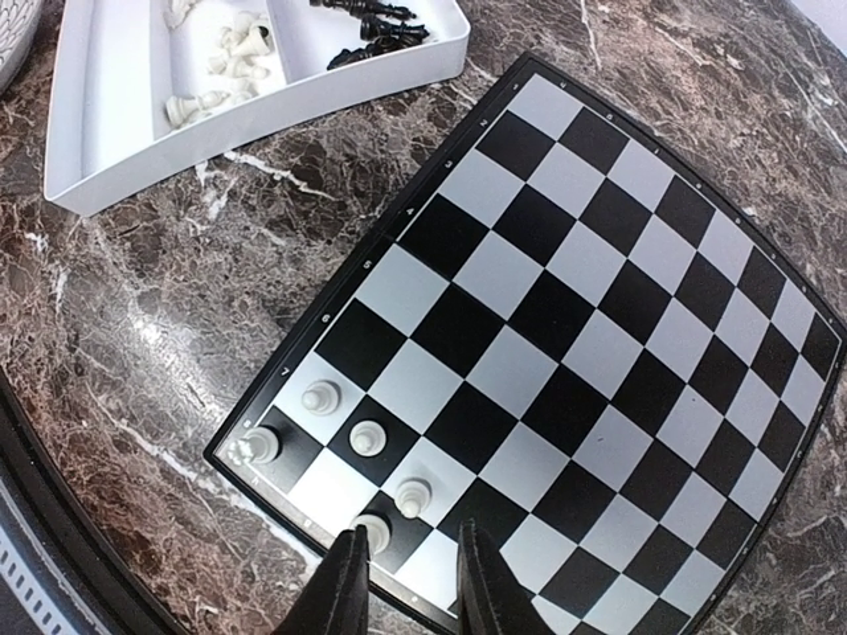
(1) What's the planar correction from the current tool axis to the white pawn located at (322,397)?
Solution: Move 0.040 metres left and 0.028 metres down.
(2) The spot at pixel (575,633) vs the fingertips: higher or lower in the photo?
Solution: The spot at pixel (575,633) is lower in the photo.
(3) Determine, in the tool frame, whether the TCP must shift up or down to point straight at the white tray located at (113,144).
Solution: Shift up.
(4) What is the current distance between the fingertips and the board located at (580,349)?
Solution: Looks like 0.139 metres.
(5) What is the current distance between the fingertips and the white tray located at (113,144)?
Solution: Looks like 0.300 metres.
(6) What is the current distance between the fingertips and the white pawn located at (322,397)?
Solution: Looks like 0.110 metres.
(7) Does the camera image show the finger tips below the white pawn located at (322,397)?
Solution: Yes.
